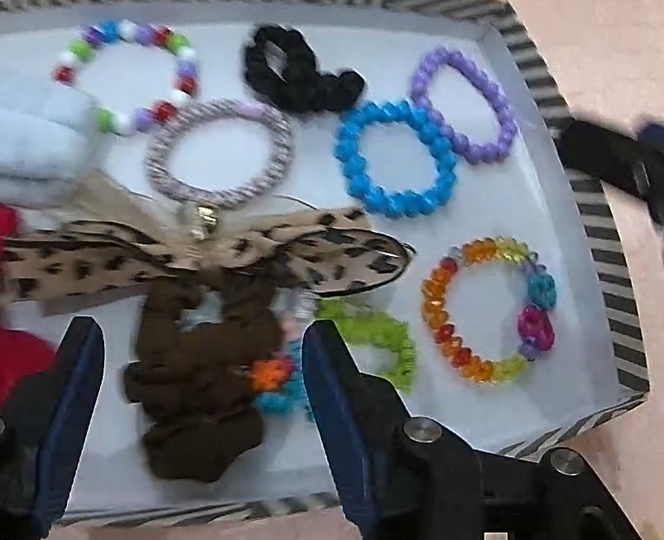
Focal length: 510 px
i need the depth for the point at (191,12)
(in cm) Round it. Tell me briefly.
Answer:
The point at (191,12) sits about 22cm away.
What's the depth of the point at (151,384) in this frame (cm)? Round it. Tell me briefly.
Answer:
16cm or so.
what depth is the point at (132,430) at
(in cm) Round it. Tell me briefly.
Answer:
Approximately 17cm.
